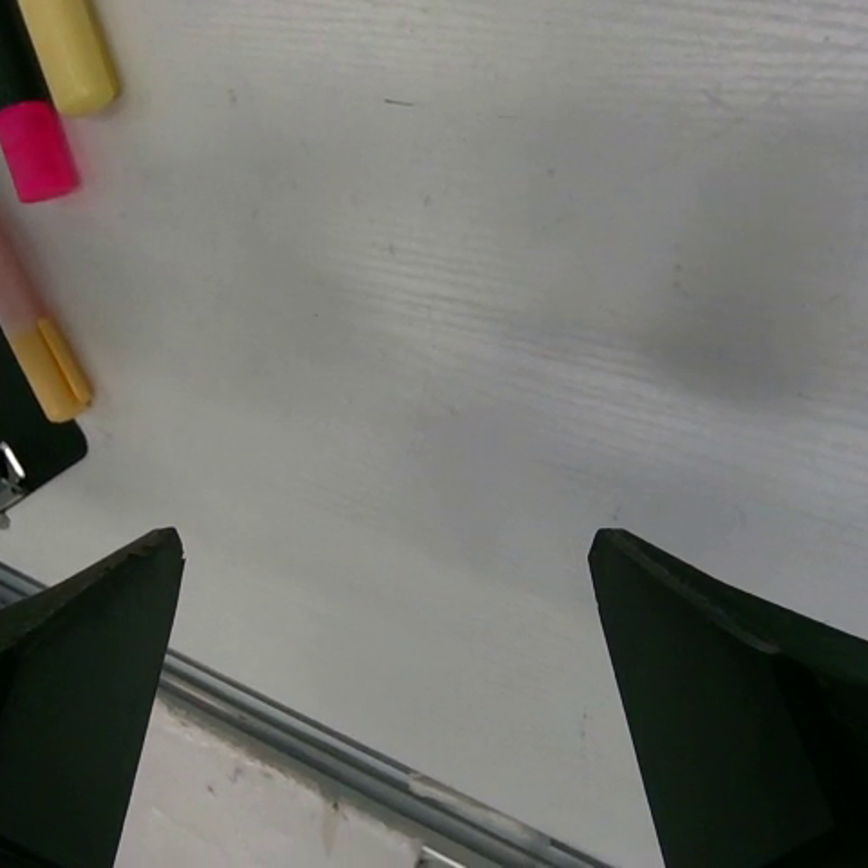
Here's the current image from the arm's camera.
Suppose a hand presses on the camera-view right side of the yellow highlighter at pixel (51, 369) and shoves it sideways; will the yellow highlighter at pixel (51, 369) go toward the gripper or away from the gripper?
away from the gripper
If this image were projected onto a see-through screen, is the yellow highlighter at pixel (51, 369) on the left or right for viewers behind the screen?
right
